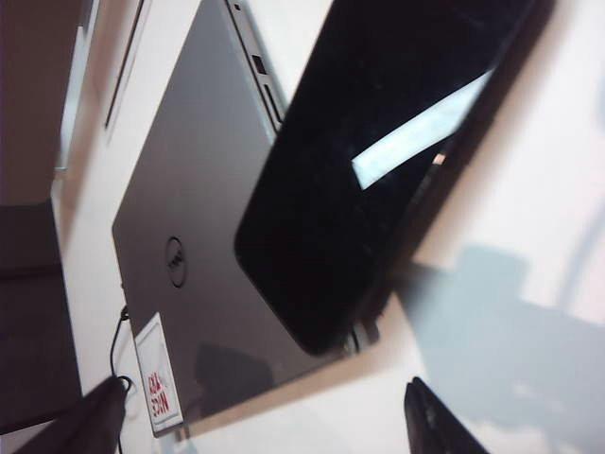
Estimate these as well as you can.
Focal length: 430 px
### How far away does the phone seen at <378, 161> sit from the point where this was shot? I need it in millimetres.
162 millimetres

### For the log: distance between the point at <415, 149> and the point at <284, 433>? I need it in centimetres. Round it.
20 centimetres

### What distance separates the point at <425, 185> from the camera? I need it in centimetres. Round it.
15 centimetres

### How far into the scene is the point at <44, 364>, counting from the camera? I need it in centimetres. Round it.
235 centimetres

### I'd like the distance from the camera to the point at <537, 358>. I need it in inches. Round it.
5 inches

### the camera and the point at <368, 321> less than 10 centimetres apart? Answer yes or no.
No

